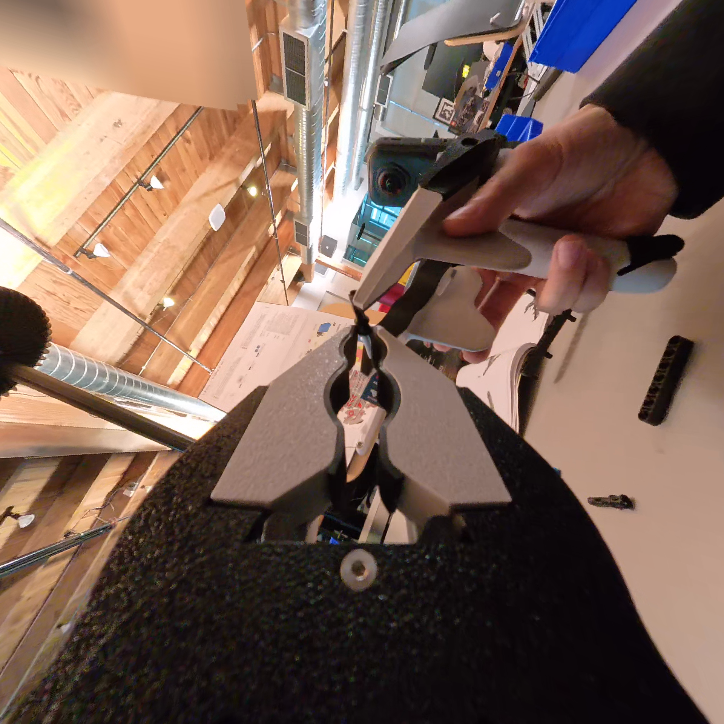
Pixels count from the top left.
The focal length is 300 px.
Relative to the camera, is the booklet at (505, 368) nearer than the white table at (646, 588)?
No
Which one is deeper in the image, pixel (635, 30) or the black lego beam at (666, 380)?
pixel (635, 30)
Depth to pixel (13, 496), please. In centimeters, please. Number only.
307.2
Which object lies further away from the lens, pixel (37, 500) or pixel (71, 309)?
pixel (37, 500)
So how far away from us is pixel (694, 460) in this picture in centimeters? Number only.
15.3
